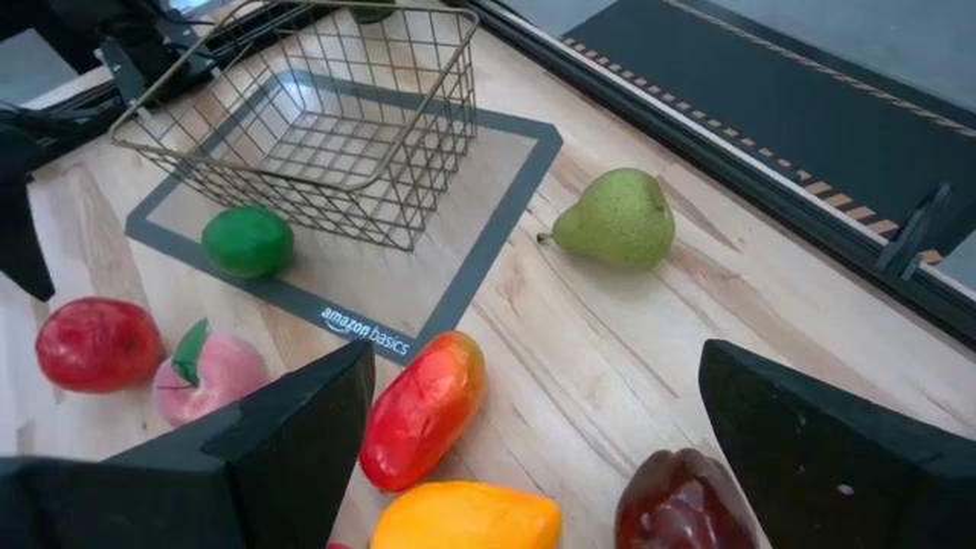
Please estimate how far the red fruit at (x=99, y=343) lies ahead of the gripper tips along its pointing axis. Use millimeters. Looks like 242 mm.
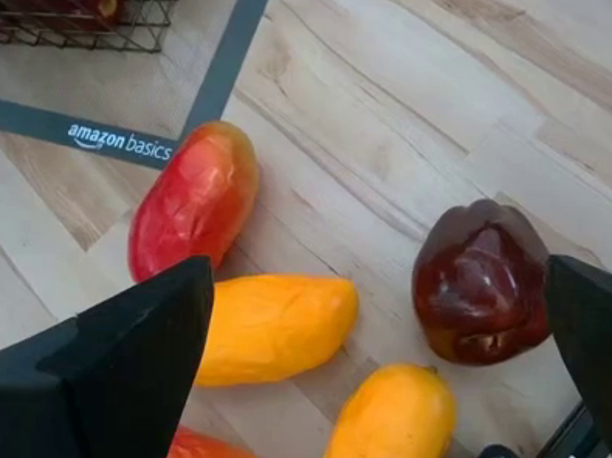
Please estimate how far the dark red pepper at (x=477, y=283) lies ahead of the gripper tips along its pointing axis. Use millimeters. Looks like 113 mm.
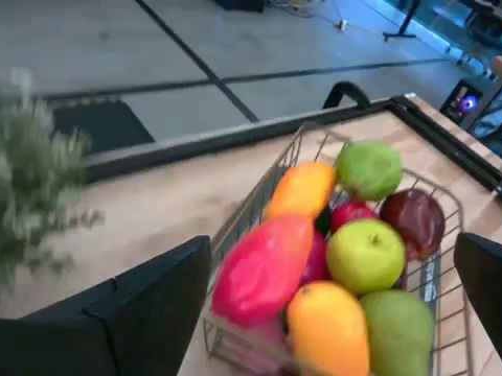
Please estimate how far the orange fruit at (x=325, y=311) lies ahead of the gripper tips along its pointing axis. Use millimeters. Looks like 114 mm.
